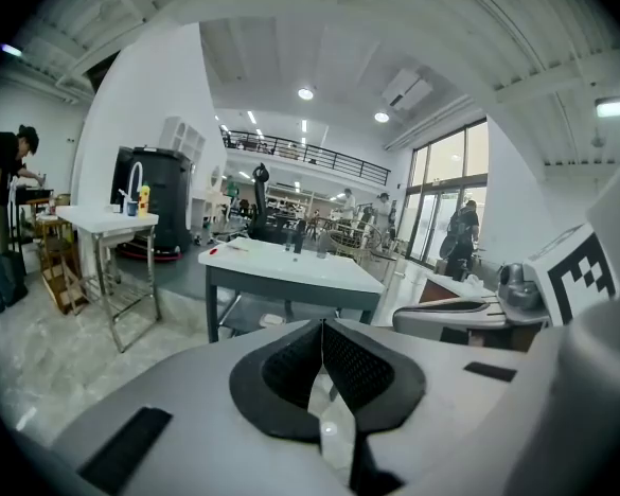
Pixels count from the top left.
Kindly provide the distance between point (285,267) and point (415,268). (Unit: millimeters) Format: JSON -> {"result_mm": 4502}
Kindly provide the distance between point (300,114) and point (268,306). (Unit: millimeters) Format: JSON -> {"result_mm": 7043}
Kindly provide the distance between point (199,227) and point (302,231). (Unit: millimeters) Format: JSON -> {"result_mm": 3097}
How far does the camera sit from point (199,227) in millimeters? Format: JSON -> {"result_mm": 2963}
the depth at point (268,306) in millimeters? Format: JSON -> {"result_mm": 892}
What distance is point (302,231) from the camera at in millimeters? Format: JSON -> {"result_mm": 844}
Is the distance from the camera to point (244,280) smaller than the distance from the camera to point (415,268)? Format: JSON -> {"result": true}
